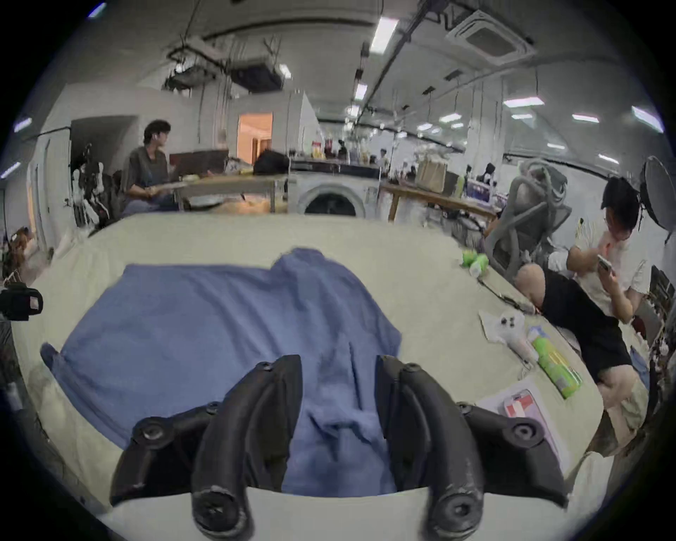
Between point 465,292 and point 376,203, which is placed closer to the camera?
point 465,292

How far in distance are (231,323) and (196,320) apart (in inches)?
2.67

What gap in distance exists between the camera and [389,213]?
4.413 feet

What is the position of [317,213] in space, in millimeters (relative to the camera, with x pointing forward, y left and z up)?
(1311, 138, 383)

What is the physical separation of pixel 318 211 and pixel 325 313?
3.562 ft

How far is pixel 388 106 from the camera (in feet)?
19.100

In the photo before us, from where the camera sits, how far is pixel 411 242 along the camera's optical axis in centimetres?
74.4

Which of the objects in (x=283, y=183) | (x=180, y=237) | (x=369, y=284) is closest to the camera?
(x=369, y=284)

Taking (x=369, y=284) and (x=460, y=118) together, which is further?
(x=460, y=118)

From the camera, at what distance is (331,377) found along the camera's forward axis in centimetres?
23.5

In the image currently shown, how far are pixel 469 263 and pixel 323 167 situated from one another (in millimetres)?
979

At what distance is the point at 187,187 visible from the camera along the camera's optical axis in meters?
1.051

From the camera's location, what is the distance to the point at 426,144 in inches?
249.58

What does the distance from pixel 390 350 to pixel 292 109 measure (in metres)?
6.542

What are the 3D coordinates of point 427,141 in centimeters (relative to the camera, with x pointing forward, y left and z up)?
(627.4, -352.4, 504.4)

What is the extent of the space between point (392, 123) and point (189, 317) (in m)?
8.620

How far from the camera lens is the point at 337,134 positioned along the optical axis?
6.323 m

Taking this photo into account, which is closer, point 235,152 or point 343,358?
point 343,358

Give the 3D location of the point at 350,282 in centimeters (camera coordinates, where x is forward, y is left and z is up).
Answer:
(41.6, -2.6, -2.4)

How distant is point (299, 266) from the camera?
15.65 inches

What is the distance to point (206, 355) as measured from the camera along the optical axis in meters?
0.230

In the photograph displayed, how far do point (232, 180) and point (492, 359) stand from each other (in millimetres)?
1290

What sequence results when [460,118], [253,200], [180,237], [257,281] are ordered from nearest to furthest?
1. [257,281]
2. [180,237]
3. [253,200]
4. [460,118]
